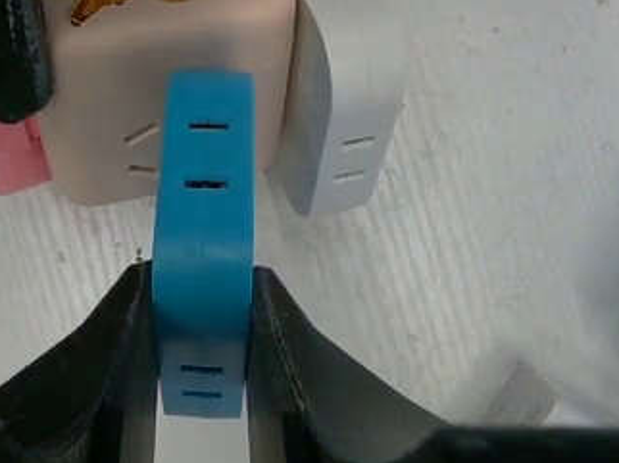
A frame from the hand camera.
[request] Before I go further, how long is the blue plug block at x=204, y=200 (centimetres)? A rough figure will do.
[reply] 6 cm.
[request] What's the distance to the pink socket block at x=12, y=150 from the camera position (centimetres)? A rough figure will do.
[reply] 18 cm.
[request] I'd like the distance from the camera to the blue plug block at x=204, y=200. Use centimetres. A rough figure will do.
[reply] 12 cm.
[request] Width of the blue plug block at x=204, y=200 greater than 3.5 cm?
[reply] Nope.
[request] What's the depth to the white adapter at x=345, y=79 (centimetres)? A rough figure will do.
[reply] 15 cm.
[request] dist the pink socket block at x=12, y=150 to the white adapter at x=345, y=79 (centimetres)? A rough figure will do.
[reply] 8 cm.
